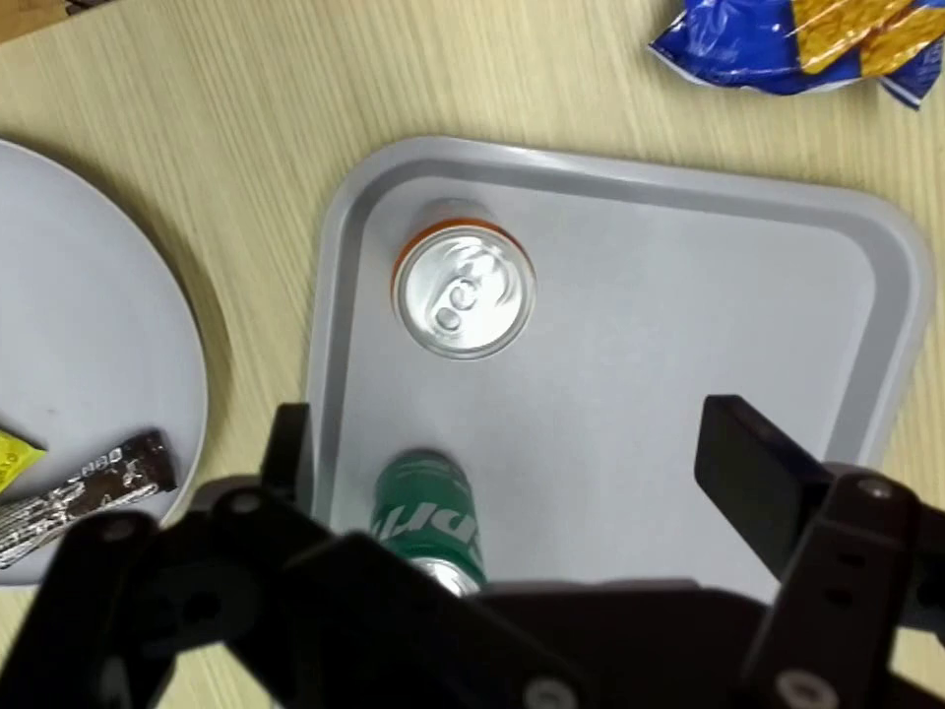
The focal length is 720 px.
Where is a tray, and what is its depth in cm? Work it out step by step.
Location: (733, 284)
Edges: (312, 338), (894, 414)
Apparent size = √((894 - 312)² + (414 - 338)²) = 587 px
Actual size ≈ 30.6 cm
Distance from the camera = focal length × actual size / apparent size = 720 × 30.6 / 587 = 37.5 cm
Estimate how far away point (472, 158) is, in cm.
36.1
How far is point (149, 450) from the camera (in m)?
0.411
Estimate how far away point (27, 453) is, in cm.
41.5
